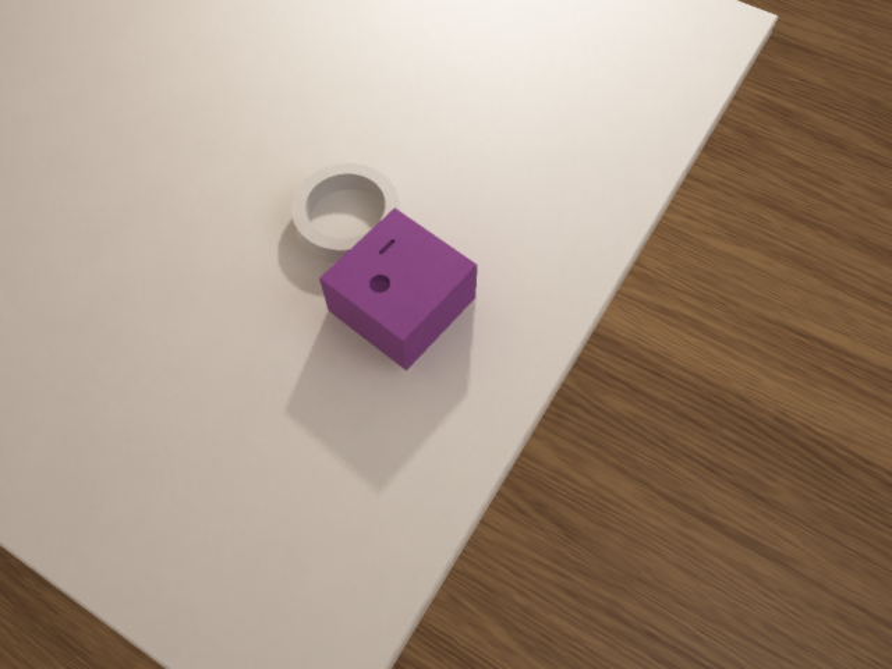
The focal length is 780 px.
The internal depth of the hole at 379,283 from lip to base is 9 mm.
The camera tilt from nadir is 28°.
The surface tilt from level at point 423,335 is 90°.
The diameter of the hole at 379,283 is 18 mm.
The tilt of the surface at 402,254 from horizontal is 0°.
